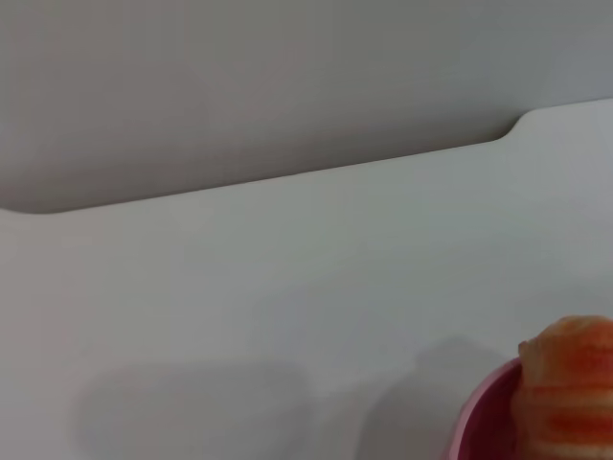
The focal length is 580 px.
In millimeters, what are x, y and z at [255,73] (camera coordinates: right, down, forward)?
(-25, -90, 329)

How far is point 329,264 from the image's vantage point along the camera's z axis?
0.334m

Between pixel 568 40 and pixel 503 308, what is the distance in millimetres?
209

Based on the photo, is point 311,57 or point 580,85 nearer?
point 311,57

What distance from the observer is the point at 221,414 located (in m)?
0.269

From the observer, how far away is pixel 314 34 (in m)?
0.324

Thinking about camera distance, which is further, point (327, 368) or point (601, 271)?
point (601, 271)

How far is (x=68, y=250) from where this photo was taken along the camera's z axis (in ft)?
1.015

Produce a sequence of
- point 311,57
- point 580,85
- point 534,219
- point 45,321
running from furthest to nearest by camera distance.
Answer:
point 580,85 > point 534,219 > point 311,57 > point 45,321

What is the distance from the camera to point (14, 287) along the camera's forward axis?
11.47 inches

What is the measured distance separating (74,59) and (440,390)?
0.792 ft

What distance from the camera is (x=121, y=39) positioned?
28.1cm

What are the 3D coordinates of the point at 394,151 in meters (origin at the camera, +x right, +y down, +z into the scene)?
(0.070, -0.060, 0.437)

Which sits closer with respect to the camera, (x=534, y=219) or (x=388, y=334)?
(x=388, y=334)

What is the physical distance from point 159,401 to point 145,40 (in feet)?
0.564

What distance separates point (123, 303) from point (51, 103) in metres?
0.106

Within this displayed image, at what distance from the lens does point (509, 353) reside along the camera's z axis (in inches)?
12.53

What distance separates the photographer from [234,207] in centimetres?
34.8

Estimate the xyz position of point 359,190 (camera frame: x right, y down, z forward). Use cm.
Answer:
(3.9, -2.7, 37.7)

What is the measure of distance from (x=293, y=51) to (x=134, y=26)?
0.089m

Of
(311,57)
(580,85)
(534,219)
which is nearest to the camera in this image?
(311,57)

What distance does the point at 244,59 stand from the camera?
1.047 feet

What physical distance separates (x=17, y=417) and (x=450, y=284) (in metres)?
0.232
